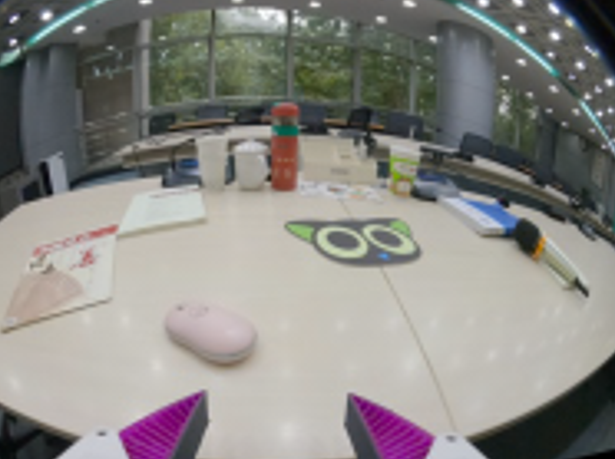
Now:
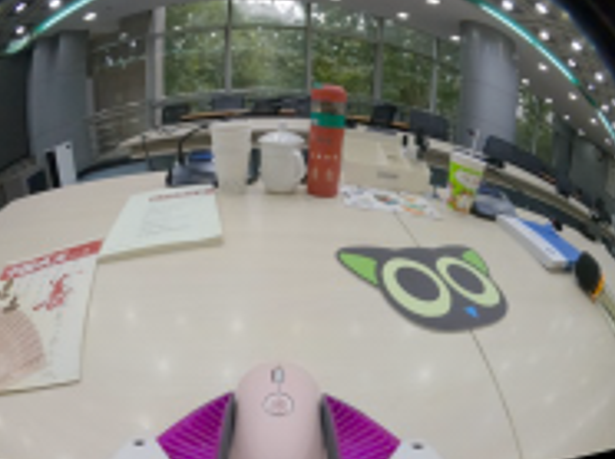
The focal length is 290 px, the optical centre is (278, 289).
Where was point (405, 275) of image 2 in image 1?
[334, 236]
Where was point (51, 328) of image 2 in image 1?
[86, 276]
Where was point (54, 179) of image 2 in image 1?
[47, 189]
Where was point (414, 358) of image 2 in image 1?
[329, 279]
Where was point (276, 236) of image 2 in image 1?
[244, 216]
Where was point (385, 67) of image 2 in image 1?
[366, 71]
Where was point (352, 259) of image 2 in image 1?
[296, 227]
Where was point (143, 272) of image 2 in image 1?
[151, 241]
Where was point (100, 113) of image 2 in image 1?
[92, 124]
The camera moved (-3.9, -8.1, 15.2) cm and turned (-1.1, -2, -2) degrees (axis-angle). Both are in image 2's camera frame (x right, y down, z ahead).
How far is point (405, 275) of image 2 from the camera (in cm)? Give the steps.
Match in image 1: (334, 236)
Lens distortion: too large to triangulate
Depth by eye: about 33.4 cm
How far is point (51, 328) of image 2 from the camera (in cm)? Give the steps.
Match in image 1: (86, 276)
Lens distortion: too large to triangulate
Depth by eye: about 24.0 cm
